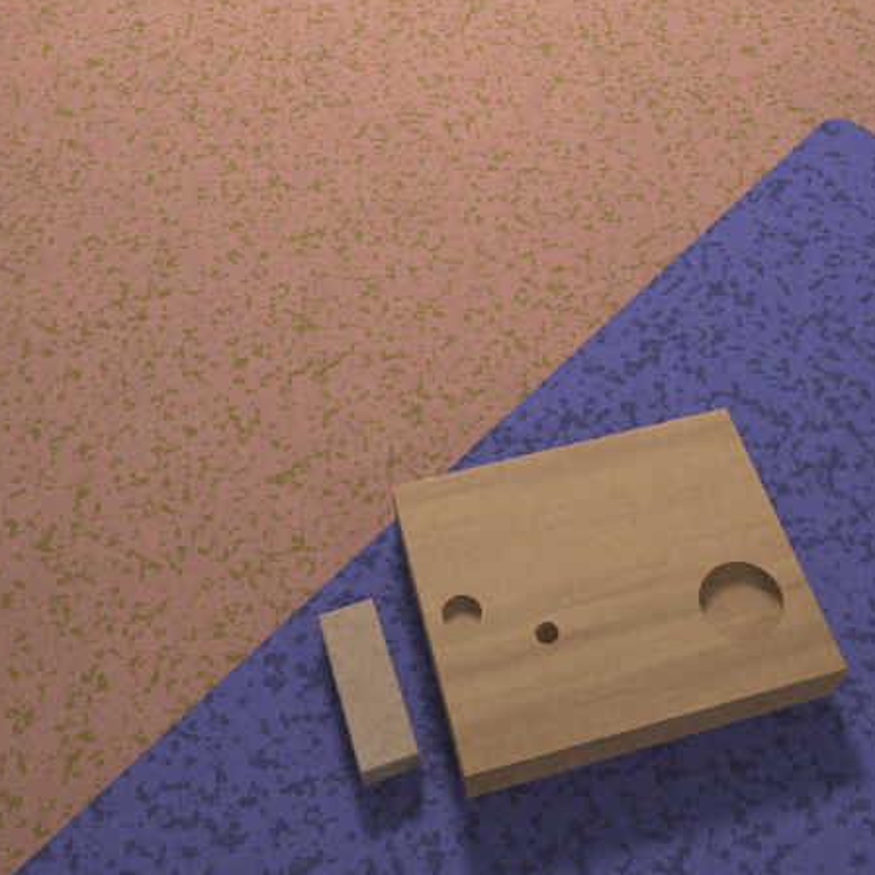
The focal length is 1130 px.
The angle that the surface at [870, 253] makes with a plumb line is 90°.
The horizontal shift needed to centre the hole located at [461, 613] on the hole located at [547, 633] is 3.5 centimeters.
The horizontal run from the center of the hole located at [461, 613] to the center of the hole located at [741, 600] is 11.3 centimeters.
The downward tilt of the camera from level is 57°.
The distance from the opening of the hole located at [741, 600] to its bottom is 0.7 centimeters.
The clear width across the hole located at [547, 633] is 0.9 centimeters.
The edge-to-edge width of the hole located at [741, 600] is 3.5 centimeters.
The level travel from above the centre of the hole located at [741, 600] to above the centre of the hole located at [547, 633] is 8.0 centimeters.
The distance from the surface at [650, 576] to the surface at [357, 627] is 12.2 centimeters.
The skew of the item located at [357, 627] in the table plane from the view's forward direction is 13°.
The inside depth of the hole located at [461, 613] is 0.5 centimeters.
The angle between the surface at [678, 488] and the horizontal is 0°.
